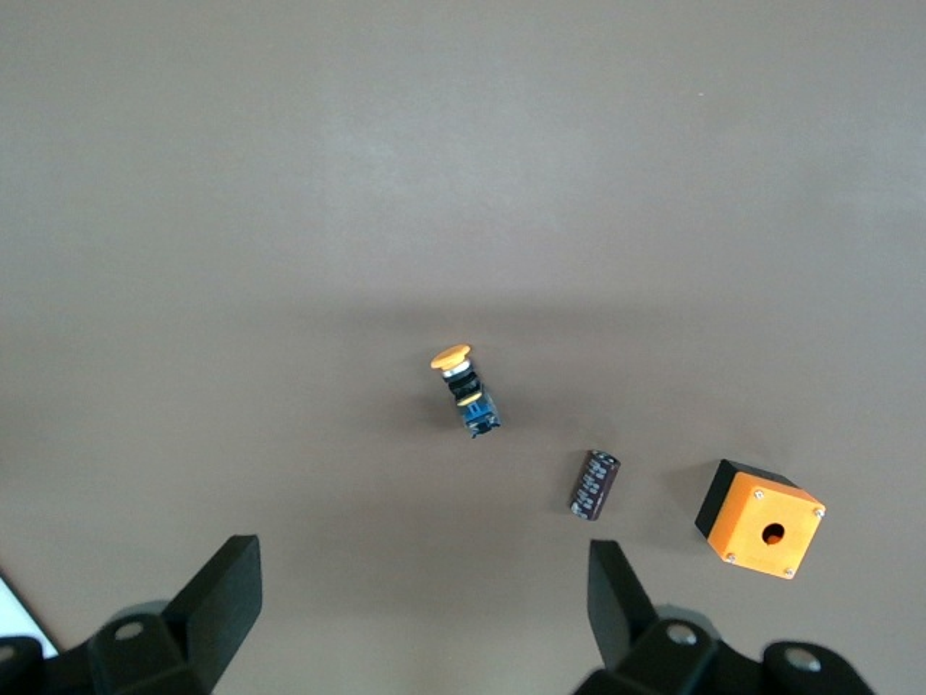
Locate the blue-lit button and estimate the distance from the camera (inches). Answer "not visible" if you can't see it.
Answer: not visible
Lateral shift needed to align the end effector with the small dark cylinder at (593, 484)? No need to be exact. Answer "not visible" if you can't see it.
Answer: Right: 5 in.
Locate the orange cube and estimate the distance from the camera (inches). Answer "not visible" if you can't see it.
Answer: (758, 521), 19 in
